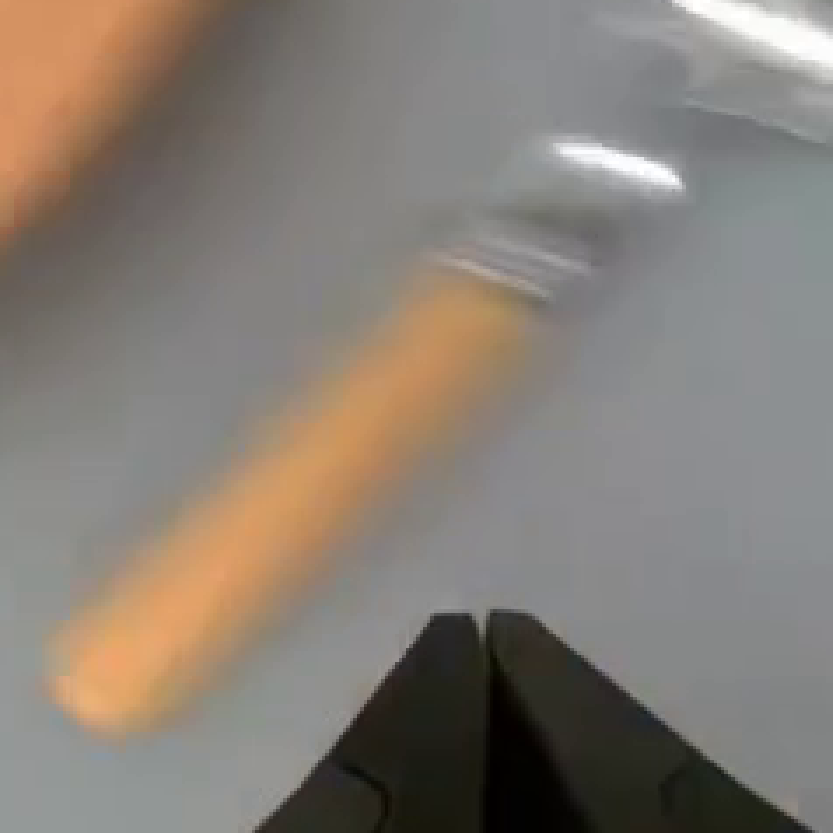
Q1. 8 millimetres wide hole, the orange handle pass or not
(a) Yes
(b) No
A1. (b) No

